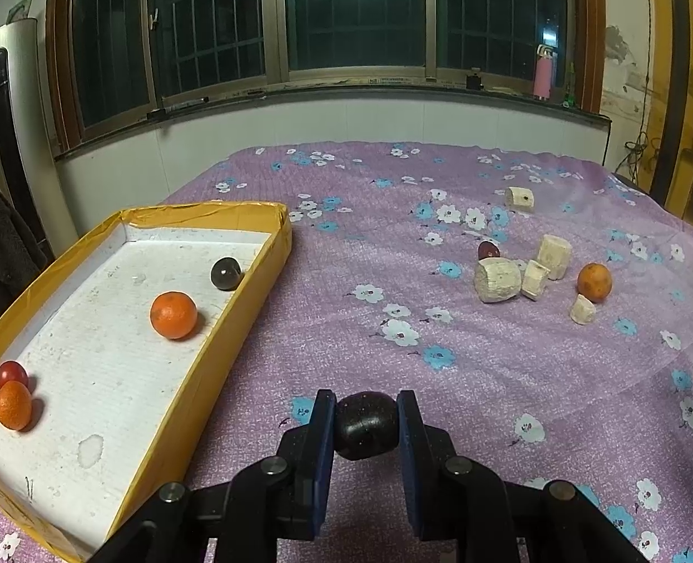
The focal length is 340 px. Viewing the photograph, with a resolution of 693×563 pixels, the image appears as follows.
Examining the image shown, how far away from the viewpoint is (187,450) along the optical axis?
0.138 metres

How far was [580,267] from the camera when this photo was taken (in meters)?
0.270

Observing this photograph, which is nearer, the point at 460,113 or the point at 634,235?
the point at 634,235

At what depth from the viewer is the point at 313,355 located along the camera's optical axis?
0.676 feet

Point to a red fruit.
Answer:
(11, 374)

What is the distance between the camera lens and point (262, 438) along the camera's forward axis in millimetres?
158

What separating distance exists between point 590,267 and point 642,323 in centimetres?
6.9

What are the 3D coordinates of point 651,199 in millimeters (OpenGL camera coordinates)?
(480, 146, -375)

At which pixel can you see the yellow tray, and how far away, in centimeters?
[186, 413], 13.8 centimeters

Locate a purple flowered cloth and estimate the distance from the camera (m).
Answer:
[480,380], 0.179 m

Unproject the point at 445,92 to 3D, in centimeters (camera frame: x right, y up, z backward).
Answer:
(34.7, 70.2, -108.5)

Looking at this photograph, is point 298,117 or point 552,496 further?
point 298,117

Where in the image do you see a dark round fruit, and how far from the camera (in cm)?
(366, 425), 9.8 cm

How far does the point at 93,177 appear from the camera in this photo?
1.382 meters

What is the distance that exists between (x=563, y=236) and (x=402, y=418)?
29.9cm

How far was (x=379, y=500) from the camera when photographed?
127mm

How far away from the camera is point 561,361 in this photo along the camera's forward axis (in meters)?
0.183

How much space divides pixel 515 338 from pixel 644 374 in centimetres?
10.4

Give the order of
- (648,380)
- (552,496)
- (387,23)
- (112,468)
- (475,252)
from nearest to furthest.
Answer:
(552,496) < (112,468) < (648,380) < (475,252) < (387,23)

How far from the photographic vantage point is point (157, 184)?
4.594ft

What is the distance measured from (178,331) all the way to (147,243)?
190mm
